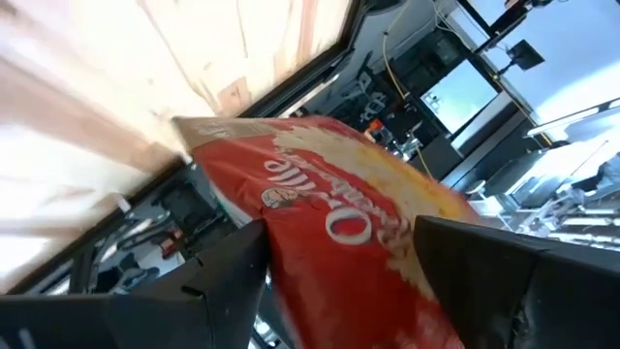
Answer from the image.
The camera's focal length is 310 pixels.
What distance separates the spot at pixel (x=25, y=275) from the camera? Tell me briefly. The distance between the lens and the spot at pixel (x=25, y=275) is 44.7 centimeters.
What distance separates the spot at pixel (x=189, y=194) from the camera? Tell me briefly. The distance between the lens and the spot at pixel (x=189, y=194) is 47.0 centimeters.
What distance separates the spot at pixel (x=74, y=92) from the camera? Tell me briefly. The distance between the lens and the spot at pixel (x=74, y=92) is 24.1 centimeters.
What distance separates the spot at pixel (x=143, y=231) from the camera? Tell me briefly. The distance between the lens and the spot at pixel (x=143, y=231) is 49.2 centimeters.
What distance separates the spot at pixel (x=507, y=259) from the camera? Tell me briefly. The distance between the lens and the spot at pixel (x=507, y=259) is 6.2 centimeters.
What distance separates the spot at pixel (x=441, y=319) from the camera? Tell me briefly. The distance between the lens and the spot at pixel (x=441, y=319) is 9.3 centimeters.
